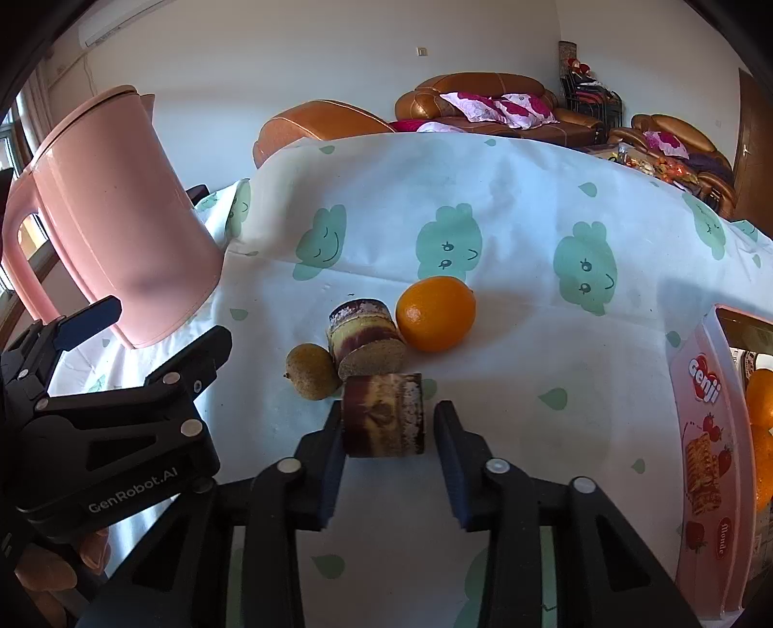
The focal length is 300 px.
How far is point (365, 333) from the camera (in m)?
0.125
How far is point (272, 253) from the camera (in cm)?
22.7
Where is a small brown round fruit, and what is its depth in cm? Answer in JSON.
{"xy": [309, 365], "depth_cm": 12.9}
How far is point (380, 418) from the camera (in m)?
0.101
